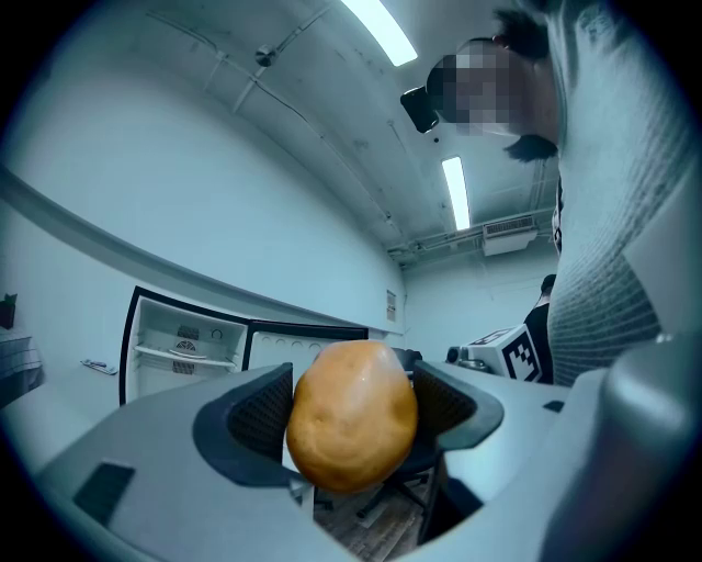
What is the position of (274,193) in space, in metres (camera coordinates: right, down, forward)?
(-0.806, -0.879, 1.503)

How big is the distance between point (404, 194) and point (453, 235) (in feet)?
4.94

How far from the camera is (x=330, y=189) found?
7.498 feet

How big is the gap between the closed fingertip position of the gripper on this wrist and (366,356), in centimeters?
3.6

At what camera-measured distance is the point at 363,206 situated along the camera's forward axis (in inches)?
100.95

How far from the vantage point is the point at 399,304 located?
136.49 inches

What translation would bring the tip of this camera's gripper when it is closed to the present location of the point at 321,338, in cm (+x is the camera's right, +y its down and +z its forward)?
(-9.6, 11.6, 33.9)

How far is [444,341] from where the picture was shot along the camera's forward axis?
2.92m

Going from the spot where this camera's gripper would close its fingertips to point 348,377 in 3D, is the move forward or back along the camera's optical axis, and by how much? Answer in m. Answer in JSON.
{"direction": "back", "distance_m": 0.042}

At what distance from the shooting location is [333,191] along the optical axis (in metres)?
2.33

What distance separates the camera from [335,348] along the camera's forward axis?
0.281 ft

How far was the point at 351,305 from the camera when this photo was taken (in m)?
2.16

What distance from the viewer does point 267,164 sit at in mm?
1451

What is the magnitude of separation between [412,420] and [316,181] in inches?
99.48

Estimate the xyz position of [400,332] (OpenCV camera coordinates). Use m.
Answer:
(0.992, 1.103, 3.261)

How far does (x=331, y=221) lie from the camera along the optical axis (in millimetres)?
2186

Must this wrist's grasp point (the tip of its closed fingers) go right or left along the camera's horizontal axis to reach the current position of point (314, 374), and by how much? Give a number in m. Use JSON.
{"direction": "left", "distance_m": 0.027}

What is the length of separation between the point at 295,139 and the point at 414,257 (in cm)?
320.0

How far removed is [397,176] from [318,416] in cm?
276.4

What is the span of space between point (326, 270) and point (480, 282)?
123.04 inches

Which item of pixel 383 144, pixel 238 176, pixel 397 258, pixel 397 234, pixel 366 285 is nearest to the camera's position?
pixel 238 176

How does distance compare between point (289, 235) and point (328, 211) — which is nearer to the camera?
point (289, 235)

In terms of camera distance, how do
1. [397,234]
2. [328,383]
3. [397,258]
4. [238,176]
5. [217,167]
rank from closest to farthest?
[328,383], [217,167], [238,176], [397,234], [397,258]

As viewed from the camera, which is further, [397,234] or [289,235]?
[397,234]

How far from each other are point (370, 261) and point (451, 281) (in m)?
1.94

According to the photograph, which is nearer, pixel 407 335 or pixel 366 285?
pixel 366 285

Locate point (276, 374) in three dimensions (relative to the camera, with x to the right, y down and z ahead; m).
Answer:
(-0.035, 0.044, 0.066)
